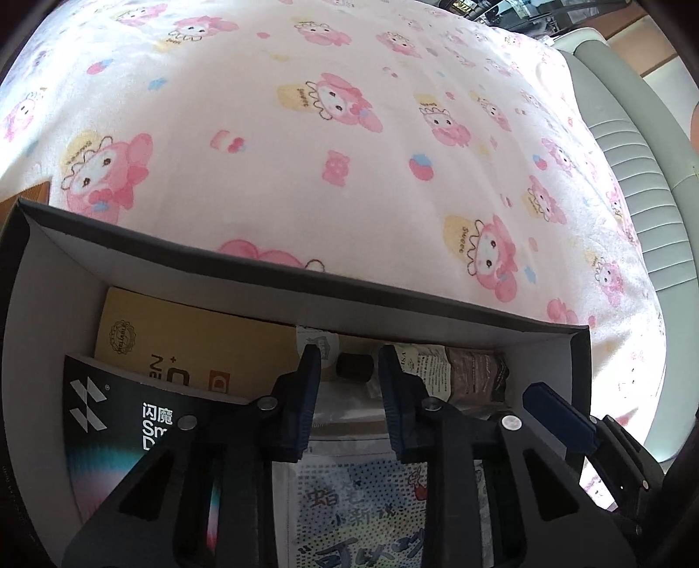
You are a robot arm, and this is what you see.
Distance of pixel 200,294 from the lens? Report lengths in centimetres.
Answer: 9.9 cm
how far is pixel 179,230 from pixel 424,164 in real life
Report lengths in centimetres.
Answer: 21.8 cm
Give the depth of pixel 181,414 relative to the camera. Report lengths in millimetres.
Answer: 90 mm
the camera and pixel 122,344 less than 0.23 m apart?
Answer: Yes
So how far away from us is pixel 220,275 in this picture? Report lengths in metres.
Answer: 0.067 m
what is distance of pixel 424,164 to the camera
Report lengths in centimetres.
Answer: 23.4 cm
